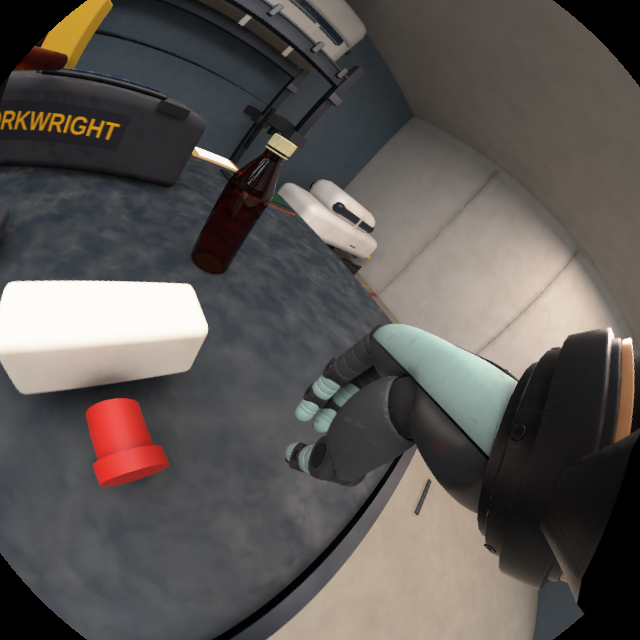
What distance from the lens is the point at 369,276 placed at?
14.806 feet

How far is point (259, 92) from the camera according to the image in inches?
83.15

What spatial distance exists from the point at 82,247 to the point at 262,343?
0.287m

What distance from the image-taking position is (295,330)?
0.384m

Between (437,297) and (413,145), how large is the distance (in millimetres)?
3191

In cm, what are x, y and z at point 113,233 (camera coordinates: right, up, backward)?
(-29.8, 12.5, -23.6)

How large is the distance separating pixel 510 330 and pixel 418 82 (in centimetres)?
444.8

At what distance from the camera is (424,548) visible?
1.036m

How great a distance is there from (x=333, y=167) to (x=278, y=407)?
16.046 feet

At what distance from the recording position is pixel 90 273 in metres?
0.181

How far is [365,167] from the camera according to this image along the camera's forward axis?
4.378 m

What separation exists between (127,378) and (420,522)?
204.4 cm

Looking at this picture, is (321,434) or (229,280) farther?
(229,280)

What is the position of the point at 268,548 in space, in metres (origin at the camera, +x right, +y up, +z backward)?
(-0.044, -0.194, -0.133)

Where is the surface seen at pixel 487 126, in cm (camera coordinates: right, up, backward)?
(255.2, 294.8, -212.0)

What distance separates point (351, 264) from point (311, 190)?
153.0 cm

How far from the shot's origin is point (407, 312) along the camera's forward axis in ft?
13.492

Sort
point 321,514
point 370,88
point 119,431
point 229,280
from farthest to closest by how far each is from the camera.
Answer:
point 370,88 → point 229,280 → point 321,514 → point 119,431

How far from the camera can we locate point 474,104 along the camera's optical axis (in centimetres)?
188.4

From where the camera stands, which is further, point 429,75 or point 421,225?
point 421,225

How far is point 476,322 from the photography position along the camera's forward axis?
11.143ft

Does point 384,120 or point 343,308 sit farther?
point 384,120

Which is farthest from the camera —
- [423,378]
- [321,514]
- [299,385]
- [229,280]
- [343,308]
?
[343,308]
